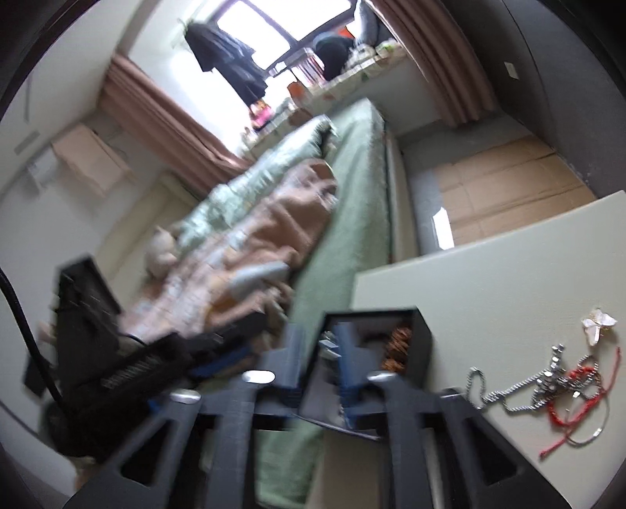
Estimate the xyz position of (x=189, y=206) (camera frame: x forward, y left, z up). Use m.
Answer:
(2.152, 1.292, 0.637)

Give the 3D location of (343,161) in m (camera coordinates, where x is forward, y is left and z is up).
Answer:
(0.683, -0.084, 0.329)

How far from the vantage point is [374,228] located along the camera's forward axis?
18.46 inches

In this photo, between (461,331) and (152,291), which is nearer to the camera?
(461,331)

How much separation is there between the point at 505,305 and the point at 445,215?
832mm

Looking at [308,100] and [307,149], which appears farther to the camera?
[308,100]

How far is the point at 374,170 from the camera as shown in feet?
2.06

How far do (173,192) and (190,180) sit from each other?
0.930ft

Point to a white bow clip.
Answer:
(596, 322)

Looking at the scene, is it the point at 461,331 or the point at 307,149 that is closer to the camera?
the point at 461,331

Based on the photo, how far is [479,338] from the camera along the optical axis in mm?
179

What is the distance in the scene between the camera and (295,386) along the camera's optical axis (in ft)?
0.26

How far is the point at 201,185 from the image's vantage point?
1.98m

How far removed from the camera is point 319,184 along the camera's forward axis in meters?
0.57

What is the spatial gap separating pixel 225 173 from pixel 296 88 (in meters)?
0.92

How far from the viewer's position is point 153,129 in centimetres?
147.5

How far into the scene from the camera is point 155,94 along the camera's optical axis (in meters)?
1.26

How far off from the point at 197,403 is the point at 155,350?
43 mm
